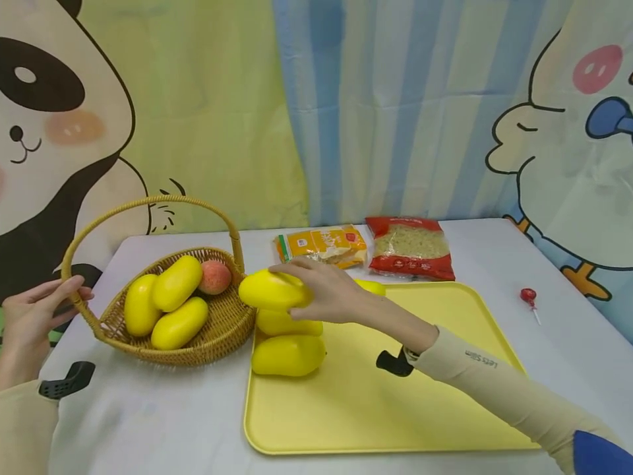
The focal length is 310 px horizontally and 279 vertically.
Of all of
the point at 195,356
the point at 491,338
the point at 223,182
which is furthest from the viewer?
the point at 223,182

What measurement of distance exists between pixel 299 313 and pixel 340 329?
269mm

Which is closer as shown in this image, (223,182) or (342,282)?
(342,282)

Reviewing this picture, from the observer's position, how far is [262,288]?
43.3cm

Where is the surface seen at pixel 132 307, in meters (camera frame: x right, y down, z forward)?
(-0.320, 0.135, 0.519)

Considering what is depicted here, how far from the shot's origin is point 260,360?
0.47 m

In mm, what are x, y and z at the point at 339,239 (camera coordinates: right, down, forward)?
(50, 6, 696)

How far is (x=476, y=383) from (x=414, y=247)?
1.248 feet

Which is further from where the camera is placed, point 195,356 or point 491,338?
point 491,338

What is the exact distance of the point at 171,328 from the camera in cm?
49.6

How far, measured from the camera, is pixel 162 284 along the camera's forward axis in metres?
0.51

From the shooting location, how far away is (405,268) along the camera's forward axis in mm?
646

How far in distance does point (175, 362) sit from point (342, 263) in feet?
1.27

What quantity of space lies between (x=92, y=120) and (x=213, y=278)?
1.337 feet

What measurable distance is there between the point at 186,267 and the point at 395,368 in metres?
0.38

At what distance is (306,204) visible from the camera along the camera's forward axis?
2.486 ft

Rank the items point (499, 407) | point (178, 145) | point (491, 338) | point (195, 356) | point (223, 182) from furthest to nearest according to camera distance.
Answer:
1. point (223, 182)
2. point (178, 145)
3. point (491, 338)
4. point (195, 356)
5. point (499, 407)

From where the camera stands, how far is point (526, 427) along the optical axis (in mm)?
307

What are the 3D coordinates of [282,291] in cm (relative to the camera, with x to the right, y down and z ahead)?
(-4.8, 8.3, 42.7)

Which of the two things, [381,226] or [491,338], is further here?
[381,226]

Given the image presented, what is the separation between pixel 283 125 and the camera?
61.8cm

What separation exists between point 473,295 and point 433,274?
0.271ft

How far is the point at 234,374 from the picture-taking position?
486 millimetres
